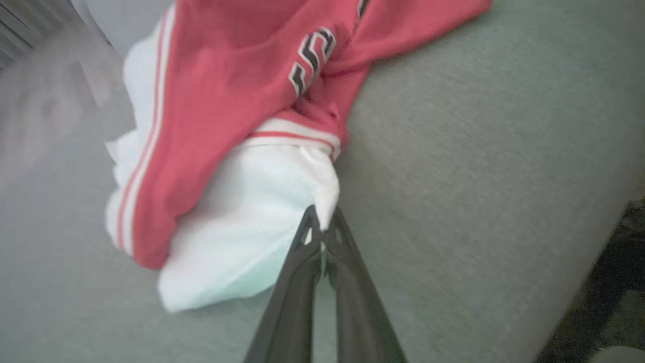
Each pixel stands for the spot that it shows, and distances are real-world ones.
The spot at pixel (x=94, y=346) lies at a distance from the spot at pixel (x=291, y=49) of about 0.231 meters.
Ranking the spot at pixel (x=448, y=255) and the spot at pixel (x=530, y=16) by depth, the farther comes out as the spot at pixel (x=530, y=16).
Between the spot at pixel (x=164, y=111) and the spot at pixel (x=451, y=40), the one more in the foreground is the spot at pixel (x=164, y=111).
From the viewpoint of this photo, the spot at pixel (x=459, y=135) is 0.148 meters away.
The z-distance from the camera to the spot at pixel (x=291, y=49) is 0.167 meters.
